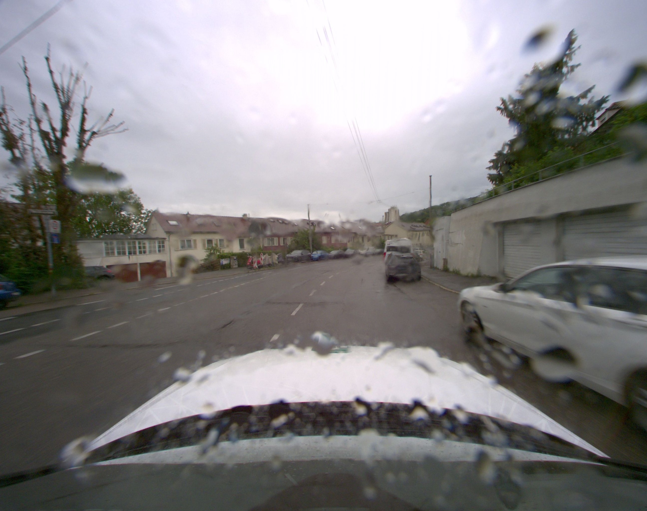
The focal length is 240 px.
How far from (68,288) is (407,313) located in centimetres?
1610

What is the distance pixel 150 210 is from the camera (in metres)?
37.0

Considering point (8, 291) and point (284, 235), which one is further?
point (284, 235)

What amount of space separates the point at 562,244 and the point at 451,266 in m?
8.37

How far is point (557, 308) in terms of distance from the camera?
263cm

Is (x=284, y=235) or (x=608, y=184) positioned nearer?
(x=608, y=184)

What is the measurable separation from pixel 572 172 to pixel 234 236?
118 ft

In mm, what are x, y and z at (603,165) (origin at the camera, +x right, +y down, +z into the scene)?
(7139, -2266, 6267)

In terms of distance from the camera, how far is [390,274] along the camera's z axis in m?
13.1

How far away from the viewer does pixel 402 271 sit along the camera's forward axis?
1281cm

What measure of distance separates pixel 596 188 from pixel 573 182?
746 mm

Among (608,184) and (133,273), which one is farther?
(133,273)

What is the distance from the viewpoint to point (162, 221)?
32614 millimetres

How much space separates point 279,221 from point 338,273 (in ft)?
109

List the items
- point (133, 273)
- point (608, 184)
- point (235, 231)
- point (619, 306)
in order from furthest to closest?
point (235, 231), point (133, 273), point (608, 184), point (619, 306)

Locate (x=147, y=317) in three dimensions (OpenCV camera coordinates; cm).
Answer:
(-454, 156, 609)

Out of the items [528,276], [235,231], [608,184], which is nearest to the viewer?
[528,276]

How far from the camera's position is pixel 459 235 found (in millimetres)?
15140

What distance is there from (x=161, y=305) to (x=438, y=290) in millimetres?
9880

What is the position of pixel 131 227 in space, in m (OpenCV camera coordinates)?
(-29.21, -3.91, 35.97)

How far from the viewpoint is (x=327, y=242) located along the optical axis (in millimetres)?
53225

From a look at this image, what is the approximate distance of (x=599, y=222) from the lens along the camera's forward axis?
695cm

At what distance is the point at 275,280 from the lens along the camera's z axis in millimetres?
14078
